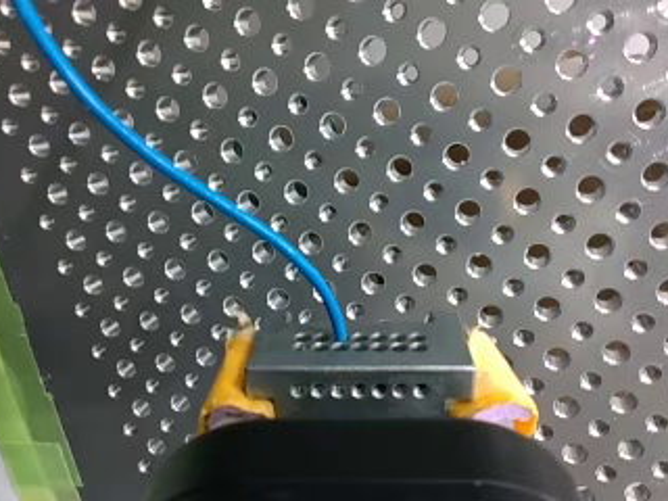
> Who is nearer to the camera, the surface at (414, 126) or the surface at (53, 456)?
The surface at (414, 126).
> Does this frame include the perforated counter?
Yes.
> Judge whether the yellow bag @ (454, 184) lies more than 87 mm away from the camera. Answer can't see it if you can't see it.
can't see it
